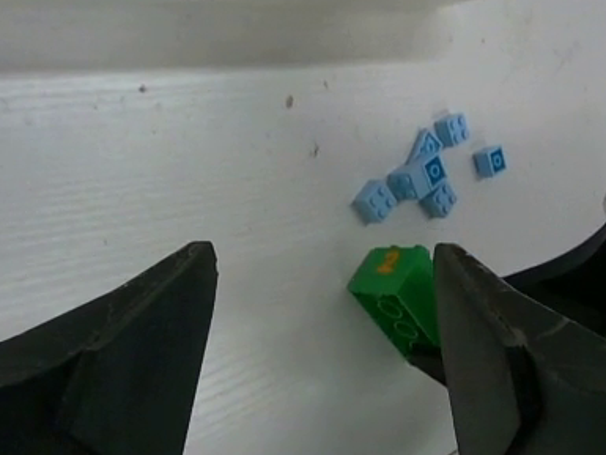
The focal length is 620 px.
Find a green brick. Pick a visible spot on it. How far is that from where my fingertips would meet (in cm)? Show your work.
Where the fingertips would meet: pixel (331, 253), depth ≈ 14.9 cm
Green brick: pixel (392, 281), depth ≈ 28.8 cm
Ahead = object depth − fingertip depth = 28.8 − 14.9 = 13.9 cm
Right of the fingertips ≈ 2.3 cm
Down from the fingertips ≈ 2.8 cm
Distance = √(ahead² + right² + down²) = √(13.9² + 2.3² + 2.8²) = 14.4 cm
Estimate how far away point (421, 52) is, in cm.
34.7
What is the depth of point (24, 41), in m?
0.209
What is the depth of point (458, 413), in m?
0.122
